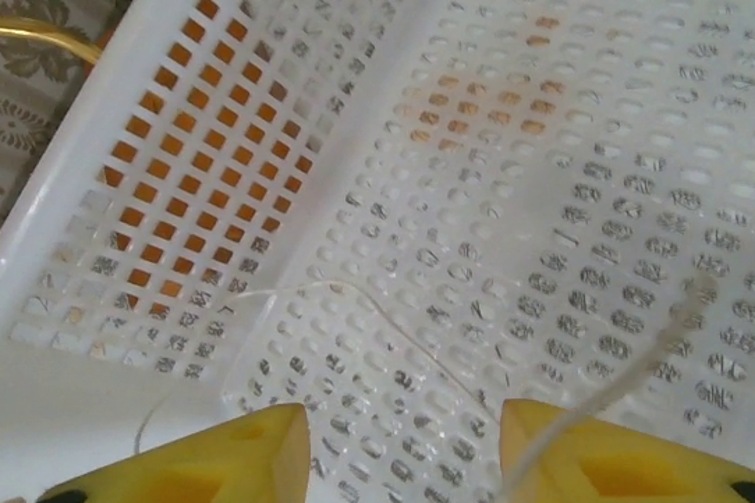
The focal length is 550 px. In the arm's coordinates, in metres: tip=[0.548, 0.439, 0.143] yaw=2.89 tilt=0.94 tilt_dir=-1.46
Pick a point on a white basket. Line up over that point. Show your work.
White basket: pixel (503, 107)
Spot straight below the gripper: (545, 440)
Error right in the picture ~ -0.001 m
Error up in the picture ~ 0.131 m
Picture right, in the arm's axes = (cos(yaw), sin(yaw)) = (cos(2.89), sin(2.89)) = (-0.969, 0.249)
Picture up, in the arm's axes = (-sin(yaw), cos(yaw)) = (-0.249, -0.969)
Move = error right * picture right + error up * picture up = -0.001 * (-0.969, 0.249) + 0.131 * (-0.249, -0.969) = (-0.032, -0.127) m
Goal = tip + move = (0.548, 0.439) + (-0.032, -0.127) = (0.516, 0.312) m
Length of the move = sqrt((-0.032)**2 + (-0.127)**2) = 0.131 m
Lined up to begin with (within 0.02 m)? 0.131 >= 0.02, so no
